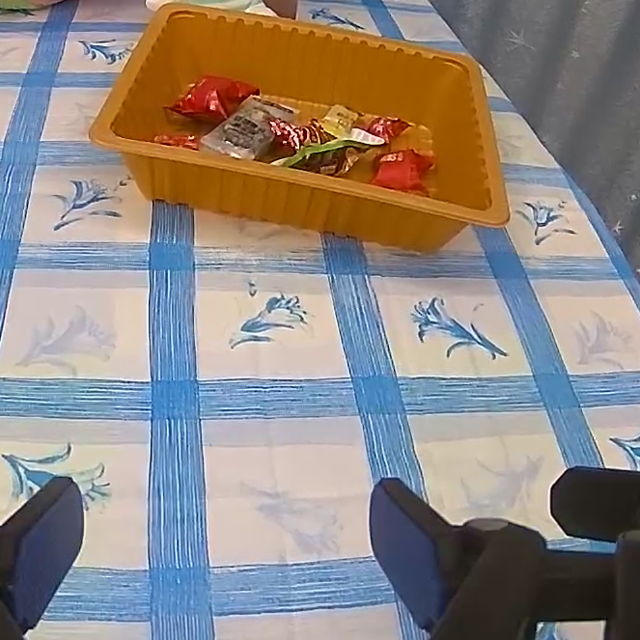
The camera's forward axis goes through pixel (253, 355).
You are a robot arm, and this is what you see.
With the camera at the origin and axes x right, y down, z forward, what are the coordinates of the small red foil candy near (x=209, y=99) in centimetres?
(-1.4, -16.7, 53.9)
